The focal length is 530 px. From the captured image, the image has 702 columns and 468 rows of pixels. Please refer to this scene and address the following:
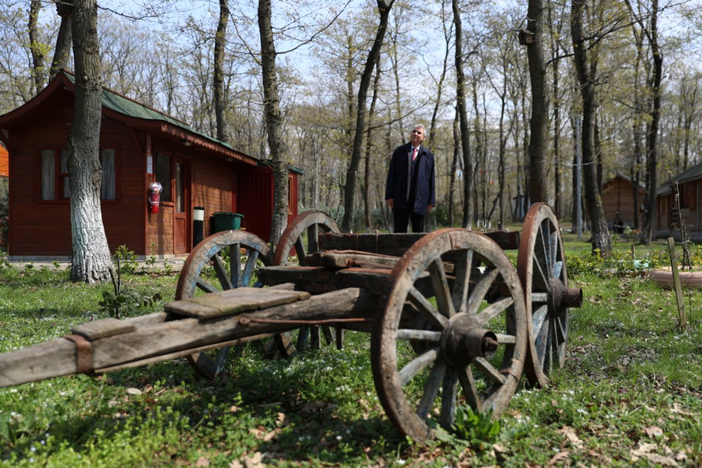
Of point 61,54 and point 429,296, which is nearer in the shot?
point 429,296

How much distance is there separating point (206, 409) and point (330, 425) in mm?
794

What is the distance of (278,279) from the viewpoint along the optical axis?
149 inches

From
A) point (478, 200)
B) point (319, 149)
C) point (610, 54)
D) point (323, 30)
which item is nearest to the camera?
point (323, 30)

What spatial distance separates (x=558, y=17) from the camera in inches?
805

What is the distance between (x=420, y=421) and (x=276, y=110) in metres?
7.70

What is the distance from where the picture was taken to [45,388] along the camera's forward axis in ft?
11.7

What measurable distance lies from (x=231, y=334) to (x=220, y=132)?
19.1 metres

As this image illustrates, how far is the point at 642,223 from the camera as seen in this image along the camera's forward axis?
36.8 meters

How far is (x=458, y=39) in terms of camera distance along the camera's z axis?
21.8m

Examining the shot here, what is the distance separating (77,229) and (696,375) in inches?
342

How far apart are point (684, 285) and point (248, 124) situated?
112ft

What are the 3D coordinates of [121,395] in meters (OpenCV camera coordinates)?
(-1.60, 1.12, 3.69)

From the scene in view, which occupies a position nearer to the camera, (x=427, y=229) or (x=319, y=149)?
(x=427, y=229)

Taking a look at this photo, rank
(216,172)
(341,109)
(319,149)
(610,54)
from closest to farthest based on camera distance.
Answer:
1. (216,172)
2. (610,54)
3. (341,109)
4. (319,149)

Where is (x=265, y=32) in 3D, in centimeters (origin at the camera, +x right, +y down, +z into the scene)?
(-159, -373, 981)

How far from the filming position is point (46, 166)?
12.9 m

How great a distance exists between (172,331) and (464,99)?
843 inches

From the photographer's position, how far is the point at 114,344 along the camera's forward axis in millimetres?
2221

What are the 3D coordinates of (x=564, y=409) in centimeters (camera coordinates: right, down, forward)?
(143, 117, 356)

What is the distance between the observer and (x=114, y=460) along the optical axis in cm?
253

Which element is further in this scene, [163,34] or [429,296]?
[163,34]

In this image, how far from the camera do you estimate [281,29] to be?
34.3 feet
